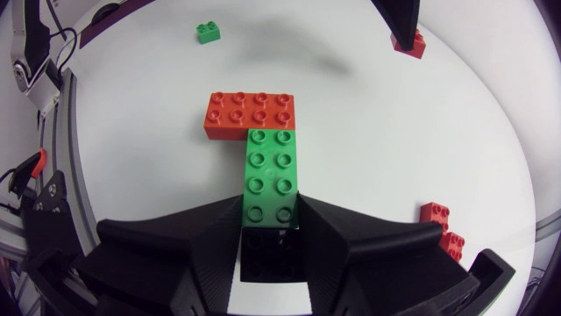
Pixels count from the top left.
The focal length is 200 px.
> What's the camera's distance to the long red brick seen at (250,111), in cm?
14.2cm
> Does the spot at (341,200) or the spot at (245,89) sit farther from the camera?
the spot at (245,89)
> Which is further off, the long green brick seen at (269,171) or the spot at (228,189)?
the spot at (228,189)
> What depth would a depth sensor at the camera report for the spot at (429,132), in cm?
21.1cm
> Camera distance of the spot at (234,102), in cm?
14.5cm
